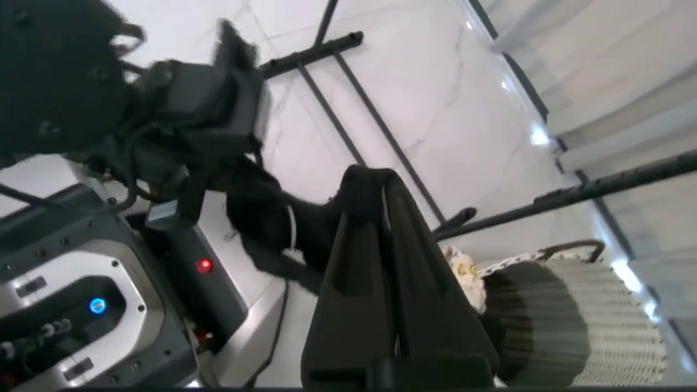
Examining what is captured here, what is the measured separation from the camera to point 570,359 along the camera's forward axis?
87.3 cm

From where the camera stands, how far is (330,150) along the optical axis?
1.107 meters

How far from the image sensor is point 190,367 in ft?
1.344

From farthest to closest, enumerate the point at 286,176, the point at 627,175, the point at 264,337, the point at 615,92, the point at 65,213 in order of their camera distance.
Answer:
1. the point at 615,92
2. the point at 286,176
3. the point at 264,337
4. the point at 627,175
5. the point at 65,213

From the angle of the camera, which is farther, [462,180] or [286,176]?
[462,180]

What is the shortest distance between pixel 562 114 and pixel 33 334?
63.34 inches

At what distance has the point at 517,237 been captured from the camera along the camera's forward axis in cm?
126.3

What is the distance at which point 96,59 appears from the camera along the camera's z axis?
221mm

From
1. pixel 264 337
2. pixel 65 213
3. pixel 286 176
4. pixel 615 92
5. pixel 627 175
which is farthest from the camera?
pixel 615 92

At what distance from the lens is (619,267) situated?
136.1cm

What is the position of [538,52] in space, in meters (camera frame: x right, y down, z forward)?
(0.771, -0.564, 1.372)

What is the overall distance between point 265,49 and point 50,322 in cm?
95.1

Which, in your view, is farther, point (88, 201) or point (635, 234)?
point (635, 234)

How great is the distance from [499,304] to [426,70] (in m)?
0.859

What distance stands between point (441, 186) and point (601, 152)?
59.6 centimetres

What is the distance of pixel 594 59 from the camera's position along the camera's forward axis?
123.5cm

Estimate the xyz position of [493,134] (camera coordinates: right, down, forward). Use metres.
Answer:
(0.579, -0.235, 1.348)

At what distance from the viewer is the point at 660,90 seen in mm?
1076

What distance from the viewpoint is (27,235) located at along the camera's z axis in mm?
403

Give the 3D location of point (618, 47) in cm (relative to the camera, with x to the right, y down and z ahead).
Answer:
(92.4, -49.9, 116.2)

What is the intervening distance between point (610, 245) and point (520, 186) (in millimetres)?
464

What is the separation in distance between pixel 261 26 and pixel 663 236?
1.613 m

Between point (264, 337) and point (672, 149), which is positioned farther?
point (672, 149)
